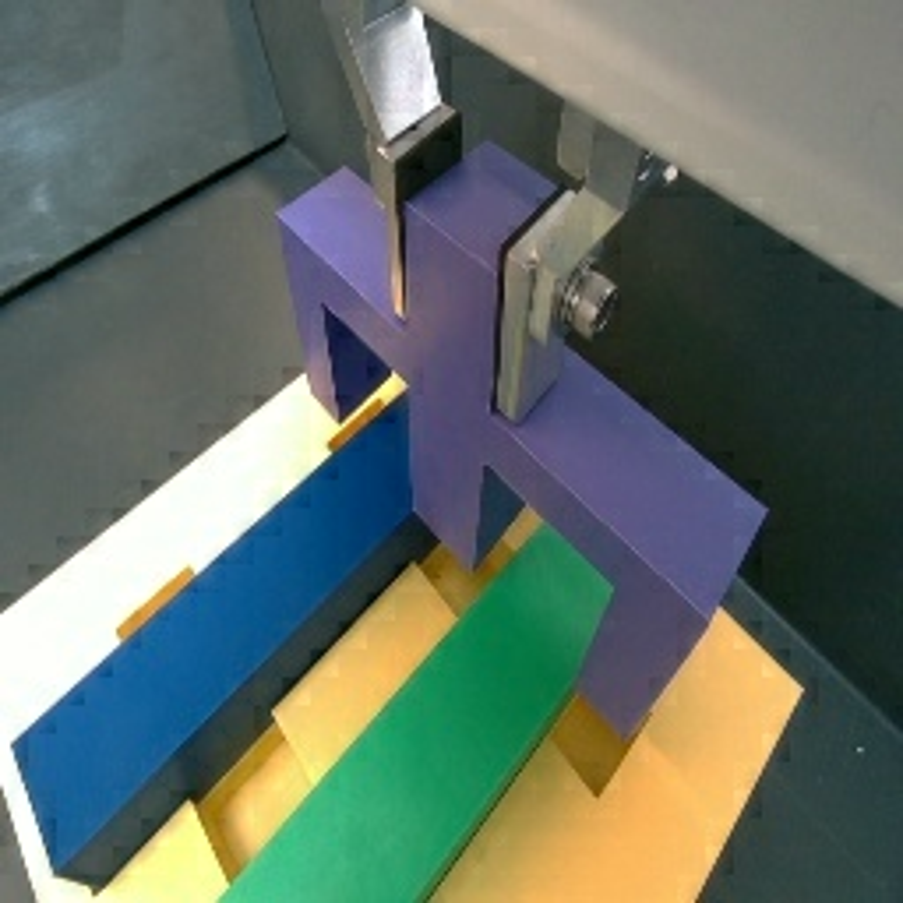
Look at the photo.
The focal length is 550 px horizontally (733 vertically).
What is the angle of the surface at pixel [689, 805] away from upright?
89 degrees
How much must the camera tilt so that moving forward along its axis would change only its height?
37 degrees
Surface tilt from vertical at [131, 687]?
89 degrees
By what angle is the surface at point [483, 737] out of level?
1 degree
